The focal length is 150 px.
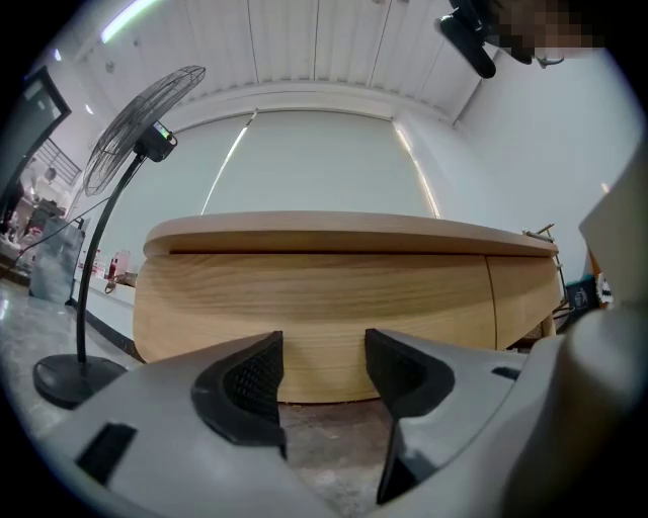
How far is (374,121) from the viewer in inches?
56.86

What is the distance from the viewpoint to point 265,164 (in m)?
1.065

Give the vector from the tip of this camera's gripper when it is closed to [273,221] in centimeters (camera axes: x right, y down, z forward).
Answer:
(-4.5, -8.0, -0.6)

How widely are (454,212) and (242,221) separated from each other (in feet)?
4.389

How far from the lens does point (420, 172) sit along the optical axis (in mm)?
1192

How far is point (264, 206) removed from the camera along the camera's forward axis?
93.1cm

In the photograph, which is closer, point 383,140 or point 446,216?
point 446,216

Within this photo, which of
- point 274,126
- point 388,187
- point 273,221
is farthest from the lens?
point 274,126

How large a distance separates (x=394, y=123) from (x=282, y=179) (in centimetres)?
173.1

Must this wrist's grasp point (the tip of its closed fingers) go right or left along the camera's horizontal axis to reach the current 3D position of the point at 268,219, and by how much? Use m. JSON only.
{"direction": "left", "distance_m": 0.049}

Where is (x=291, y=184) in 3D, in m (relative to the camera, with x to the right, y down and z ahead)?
(-0.244, -0.523, 1.006)

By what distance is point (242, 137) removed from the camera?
1.198m

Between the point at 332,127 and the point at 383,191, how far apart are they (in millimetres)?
966

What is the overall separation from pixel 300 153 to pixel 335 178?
41.7cm

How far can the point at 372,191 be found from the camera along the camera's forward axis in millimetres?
1039

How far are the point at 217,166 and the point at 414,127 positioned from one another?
1985mm

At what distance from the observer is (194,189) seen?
955 mm

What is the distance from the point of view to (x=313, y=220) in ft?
0.342

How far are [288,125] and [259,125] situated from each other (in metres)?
0.326

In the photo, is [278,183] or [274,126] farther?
[274,126]

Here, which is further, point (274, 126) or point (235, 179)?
point (274, 126)

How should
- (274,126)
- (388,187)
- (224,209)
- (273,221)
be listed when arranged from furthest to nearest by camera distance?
(274,126) > (388,187) > (224,209) > (273,221)

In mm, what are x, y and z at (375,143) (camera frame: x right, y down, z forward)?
(488, -1146, 1269)

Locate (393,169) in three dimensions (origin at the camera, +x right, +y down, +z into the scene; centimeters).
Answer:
(58.3, -77.2, 115.3)

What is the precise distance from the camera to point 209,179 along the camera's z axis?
994mm

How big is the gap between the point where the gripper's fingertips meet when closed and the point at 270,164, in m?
1.327
